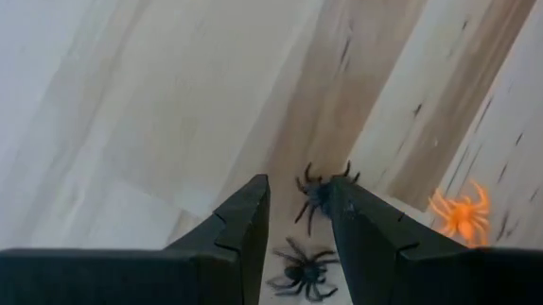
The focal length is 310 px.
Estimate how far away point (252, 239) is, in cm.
6.7
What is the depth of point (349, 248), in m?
0.085
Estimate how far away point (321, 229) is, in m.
0.138
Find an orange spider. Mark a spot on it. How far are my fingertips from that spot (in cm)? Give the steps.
Where the fingertips would meet: at (302, 190), depth ≈ 11.0 cm
Orange spider: at (462, 212), depth ≈ 14.0 cm
Forward = object depth - fingertip depth = 14.0 - 11.0 = 3.0 cm
Right of the fingertips ≈ 7.6 cm
Down from the fingertips ≈ 1.6 cm
Distance = √(forward² + right² + down²) = √(3.0² + 7.6² + 1.6²) = 8.3 cm
